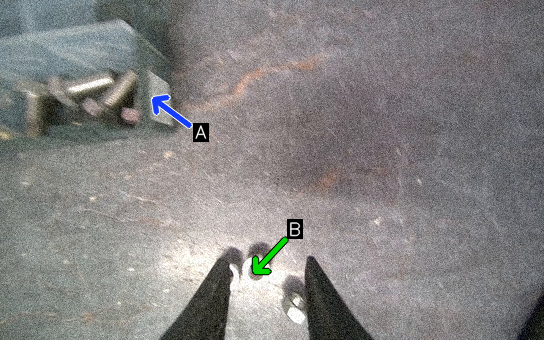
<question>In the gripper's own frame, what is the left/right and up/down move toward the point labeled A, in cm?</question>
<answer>Left: 8 centimeters; up: 6 centimeters.</answer>
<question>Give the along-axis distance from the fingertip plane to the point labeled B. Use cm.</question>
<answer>5 centimeters.</answer>
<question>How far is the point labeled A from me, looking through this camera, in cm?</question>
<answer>15 centimeters.</answer>
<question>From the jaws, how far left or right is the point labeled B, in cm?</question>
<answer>Left: 1 centimeter.</answer>
